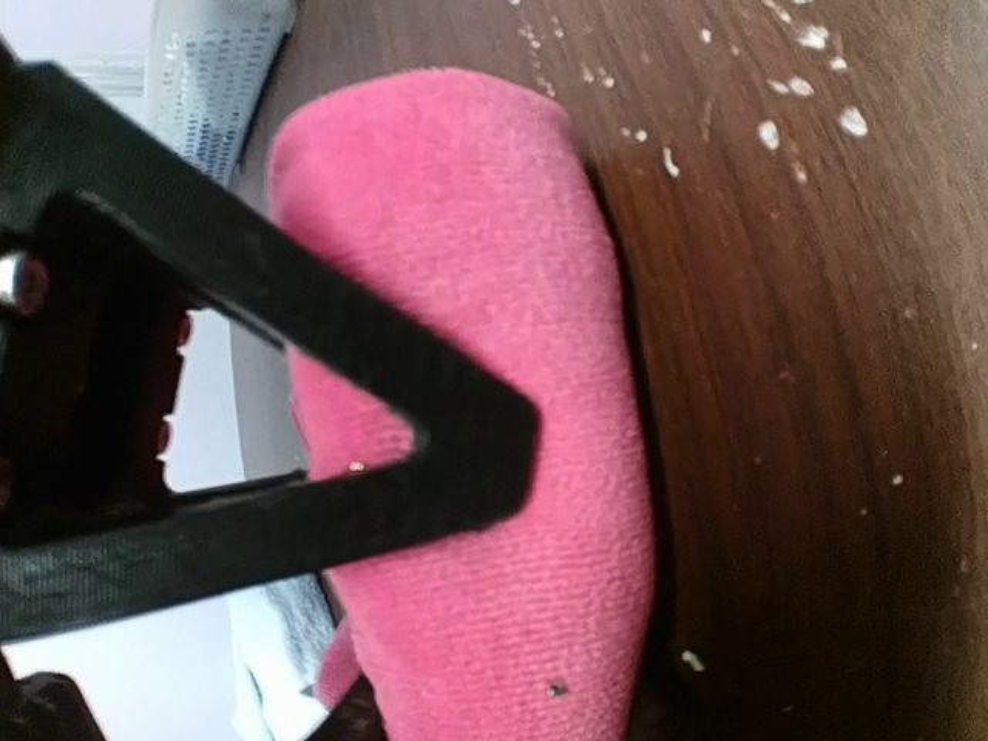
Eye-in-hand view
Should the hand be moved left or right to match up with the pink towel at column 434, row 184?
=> Left
